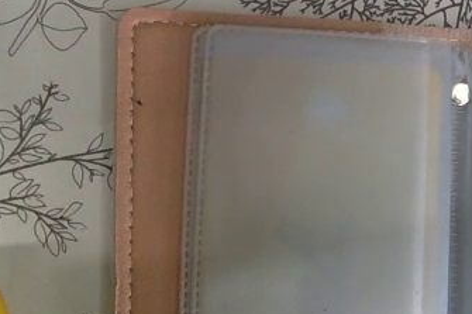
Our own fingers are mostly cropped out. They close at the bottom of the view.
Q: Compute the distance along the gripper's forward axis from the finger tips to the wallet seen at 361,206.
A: Roughly 3.1 cm.
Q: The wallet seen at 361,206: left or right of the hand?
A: Right.
